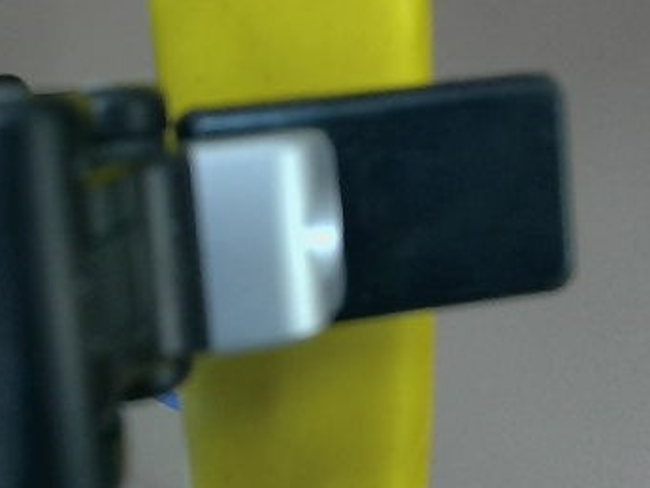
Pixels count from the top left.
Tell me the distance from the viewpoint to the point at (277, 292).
Roughly 7.4 cm.
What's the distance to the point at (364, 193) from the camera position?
Roughly 8.6 cm.
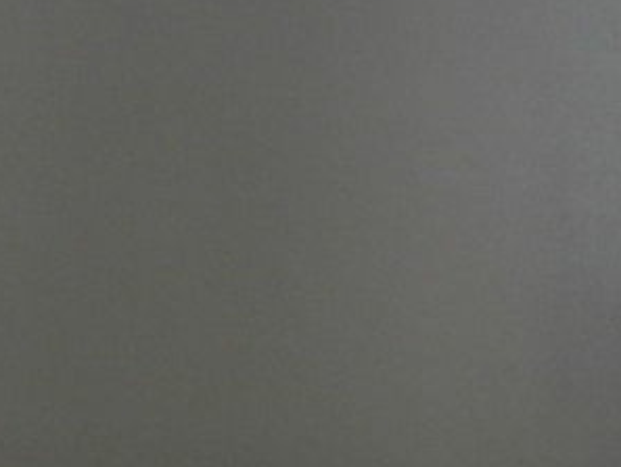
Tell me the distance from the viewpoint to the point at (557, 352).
Roughly 41.8 cm.
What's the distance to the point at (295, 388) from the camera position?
Roughly 39.2 cm.
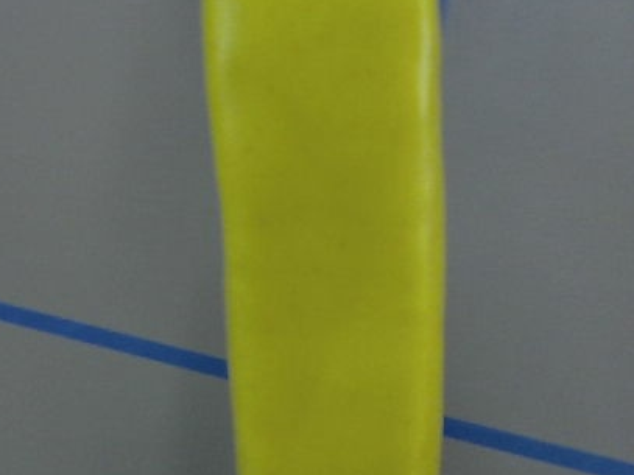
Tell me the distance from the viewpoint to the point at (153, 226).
Roughly 36.7 cm.
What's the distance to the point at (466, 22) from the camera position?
Roughly 34.4 cm.
